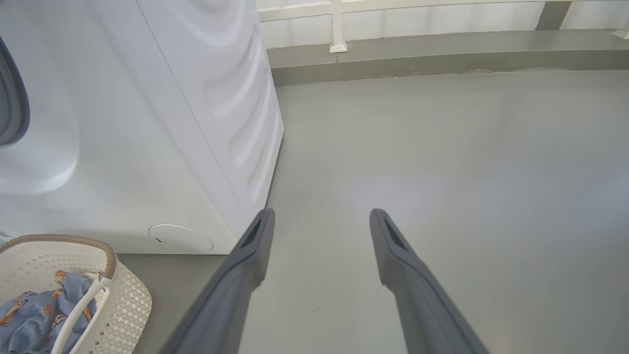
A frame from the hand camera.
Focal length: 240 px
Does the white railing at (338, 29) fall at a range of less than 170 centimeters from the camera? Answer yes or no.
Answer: yes
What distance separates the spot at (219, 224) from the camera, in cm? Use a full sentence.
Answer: The camera sees the spot at (219, 224) at a depth of 36.6 centimeters.
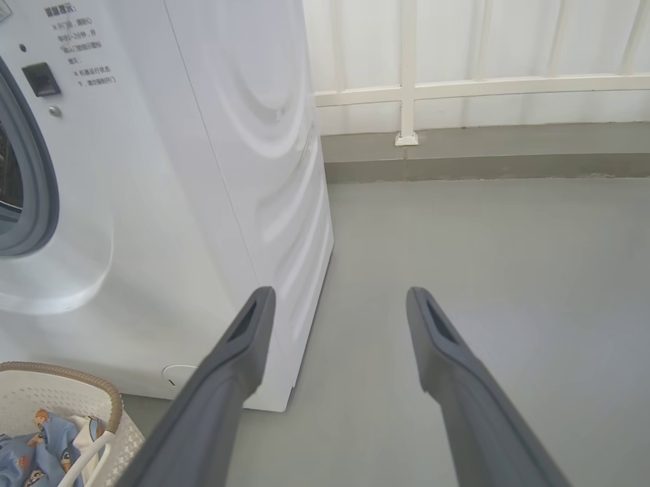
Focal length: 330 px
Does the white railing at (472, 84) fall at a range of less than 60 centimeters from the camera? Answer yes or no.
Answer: no
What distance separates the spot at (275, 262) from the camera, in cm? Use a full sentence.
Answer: The camera sees the spot at (275, 262) at a depth of 41.2 centimeters.
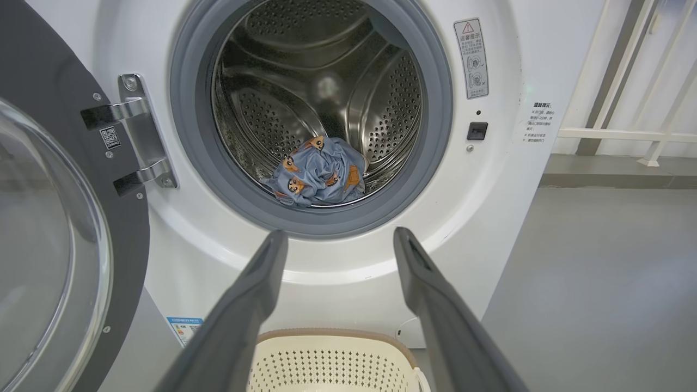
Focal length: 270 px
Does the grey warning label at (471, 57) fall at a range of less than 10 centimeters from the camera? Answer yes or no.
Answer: no
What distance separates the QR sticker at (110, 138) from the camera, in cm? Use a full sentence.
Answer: The camera sees the QR sticker at (110, 138) at a depth of 25.6 centimeters.
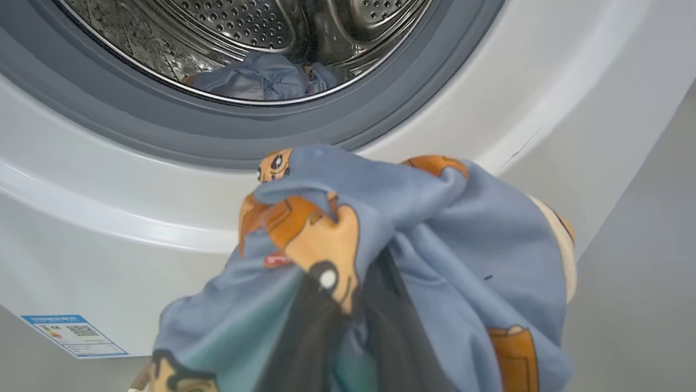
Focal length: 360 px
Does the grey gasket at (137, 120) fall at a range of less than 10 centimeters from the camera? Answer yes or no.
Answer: no
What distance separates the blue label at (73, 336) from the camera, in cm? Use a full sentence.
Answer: The camera sees the blue label at (73, 336) at a depth of 40.5 centimeters.
